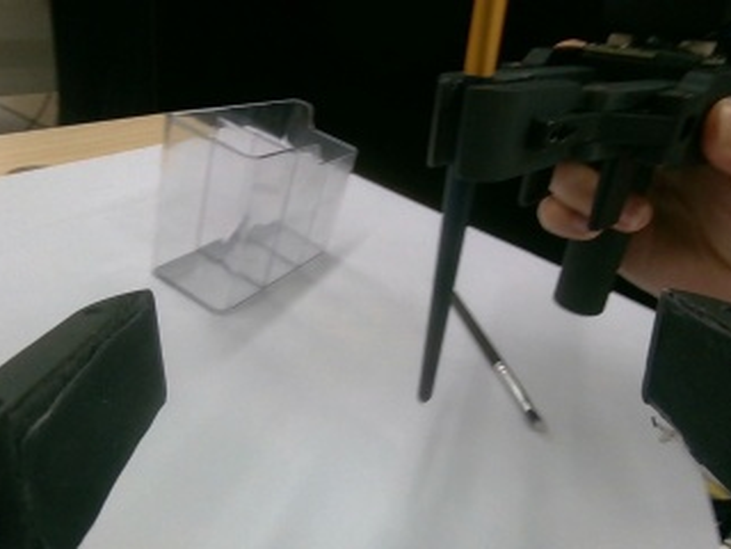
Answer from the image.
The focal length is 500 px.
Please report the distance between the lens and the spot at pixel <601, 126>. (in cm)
Around 14.0 cm.
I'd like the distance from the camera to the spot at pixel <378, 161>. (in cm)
Around 90.5 cm.
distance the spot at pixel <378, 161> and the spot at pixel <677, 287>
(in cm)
Around 71.7 cm.
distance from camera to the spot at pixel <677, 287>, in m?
Around 0.230 m.
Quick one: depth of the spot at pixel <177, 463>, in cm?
Around 20.5 cm.
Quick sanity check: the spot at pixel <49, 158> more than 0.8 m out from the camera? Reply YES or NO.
NO.
